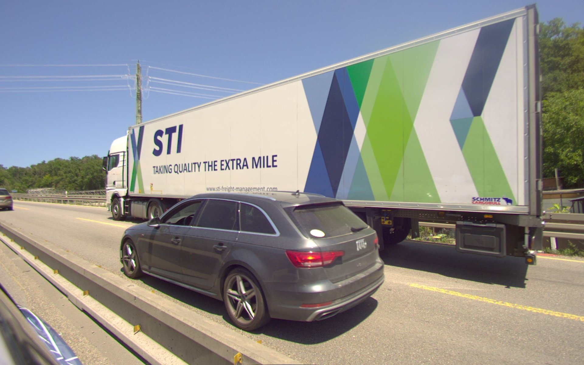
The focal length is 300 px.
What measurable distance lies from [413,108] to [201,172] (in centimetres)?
638

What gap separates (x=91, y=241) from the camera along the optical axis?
8.81 metres

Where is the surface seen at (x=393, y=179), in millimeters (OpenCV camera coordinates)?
(1877, -31, 5390)

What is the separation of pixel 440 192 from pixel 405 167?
695 mm

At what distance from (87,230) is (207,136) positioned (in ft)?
20.7

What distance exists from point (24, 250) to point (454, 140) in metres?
8.51

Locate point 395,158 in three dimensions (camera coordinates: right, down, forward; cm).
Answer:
(193, -41, 542)

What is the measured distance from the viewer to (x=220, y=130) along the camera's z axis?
28.7 ft

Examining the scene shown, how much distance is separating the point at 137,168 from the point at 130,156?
2.83 feet

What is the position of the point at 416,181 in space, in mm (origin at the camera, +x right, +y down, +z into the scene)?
(2207, -1, 5199)

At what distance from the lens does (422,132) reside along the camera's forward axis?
5.11 metres

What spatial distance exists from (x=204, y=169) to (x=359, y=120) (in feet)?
17.2

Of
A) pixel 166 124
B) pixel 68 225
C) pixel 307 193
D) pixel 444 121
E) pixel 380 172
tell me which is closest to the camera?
pixel 307 193

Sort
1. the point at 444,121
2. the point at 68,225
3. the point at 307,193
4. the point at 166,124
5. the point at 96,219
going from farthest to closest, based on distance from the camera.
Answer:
the point at 96,219 > the point at 68,225 > the point at 166,124 > the point at 444,121 > the point at 307,193

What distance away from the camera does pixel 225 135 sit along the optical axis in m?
8.57

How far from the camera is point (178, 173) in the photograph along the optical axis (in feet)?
33.6

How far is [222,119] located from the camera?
8.69 meters

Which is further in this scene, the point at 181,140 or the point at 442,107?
the point at 181,140

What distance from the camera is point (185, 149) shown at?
9960 mm

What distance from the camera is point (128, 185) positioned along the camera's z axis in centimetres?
1301

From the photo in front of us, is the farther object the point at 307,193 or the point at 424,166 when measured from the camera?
the point at 424,166

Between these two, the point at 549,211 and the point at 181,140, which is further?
the point at 181,140

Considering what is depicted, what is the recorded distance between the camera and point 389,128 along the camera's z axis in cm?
546
